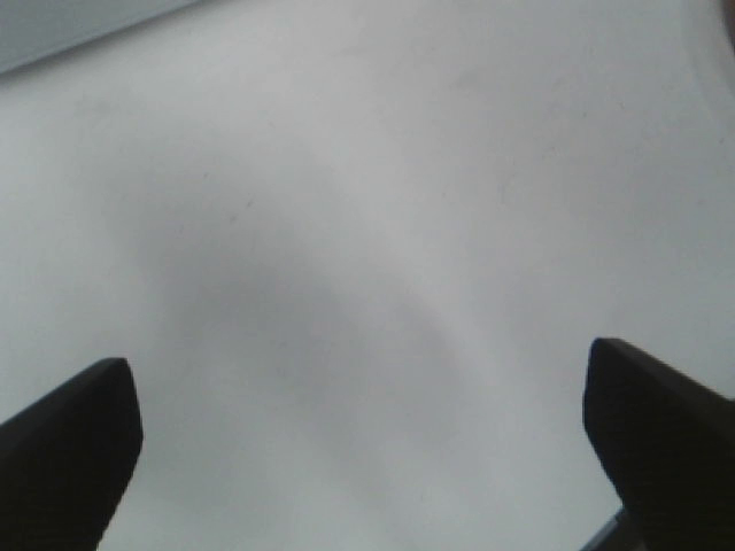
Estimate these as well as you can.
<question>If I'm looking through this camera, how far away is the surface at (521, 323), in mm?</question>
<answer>288 mm.</answer>
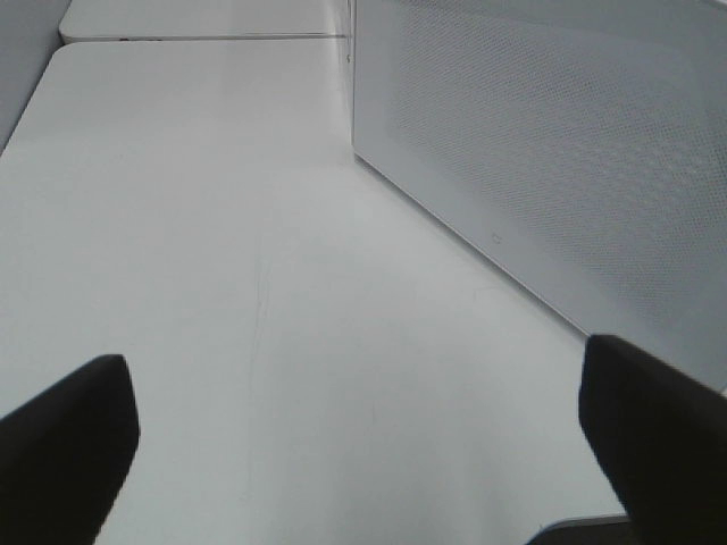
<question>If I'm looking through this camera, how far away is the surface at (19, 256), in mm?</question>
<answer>466 mm.</answer>
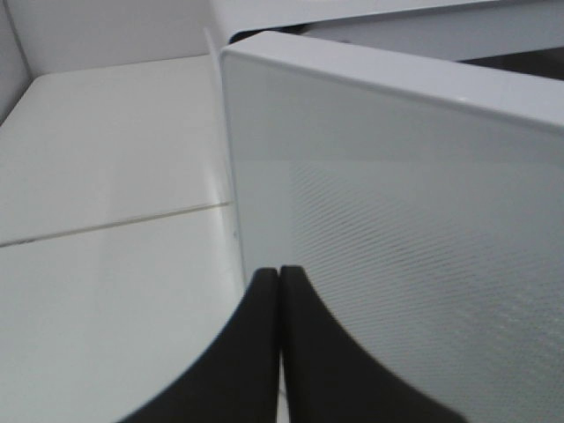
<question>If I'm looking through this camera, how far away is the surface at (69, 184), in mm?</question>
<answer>647 mm.</answer>
